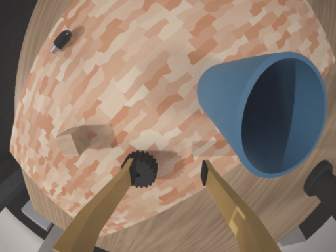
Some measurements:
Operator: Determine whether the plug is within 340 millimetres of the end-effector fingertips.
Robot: yes
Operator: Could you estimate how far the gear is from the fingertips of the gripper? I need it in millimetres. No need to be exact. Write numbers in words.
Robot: thirty-eight millimetres
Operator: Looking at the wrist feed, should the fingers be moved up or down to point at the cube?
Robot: up
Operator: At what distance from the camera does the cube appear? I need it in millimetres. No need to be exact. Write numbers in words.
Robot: one hundred fifty-six millimetres
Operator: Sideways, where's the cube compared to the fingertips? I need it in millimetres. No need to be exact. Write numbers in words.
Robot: left: one hundred eighteen millimetres
